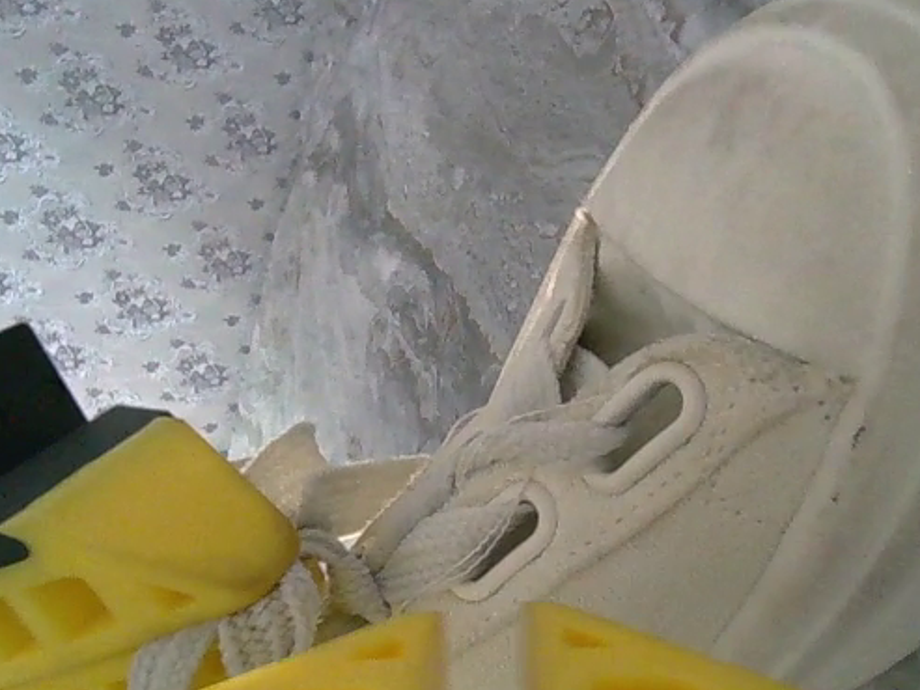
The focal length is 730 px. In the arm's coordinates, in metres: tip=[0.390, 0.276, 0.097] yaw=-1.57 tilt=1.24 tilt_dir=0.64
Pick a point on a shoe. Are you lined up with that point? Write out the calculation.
Shoe: pixel (769, 437)
Going straight down, the gripper lands at: (862, 645)
Gap right in the picture ≈ 0.027 m (measured in the arm's xy plane; from this camera angle, the point appears left of the landing spot)
Gap up in the picture ≈ 0.024 m
Picture right, in the arm's axes = (cos(yaw), sin(yaw)) = (cos(-1.57), sin(-1.57)) = (0.001, -1.000)
Picture up, in the arm's axes = (-sin(yaw), cos(yaw)) = (1.000, 0.001)
Move = gap right * picture right + gap up * picture up = 0.027 * (0.001, -1.000) + 0.024 * (1.000, 0.001) = (0.024, -0.027) m
New position = tip + move = (0.390, 0.276) + (0.024, -0.027) = (0.414, 0.249) m
Length of the move = sqrt(0.024^2 + (-0.027)^2) = 0.036 m
Lined up (within 0.02 m)? 0.036 >= 0.02, so no
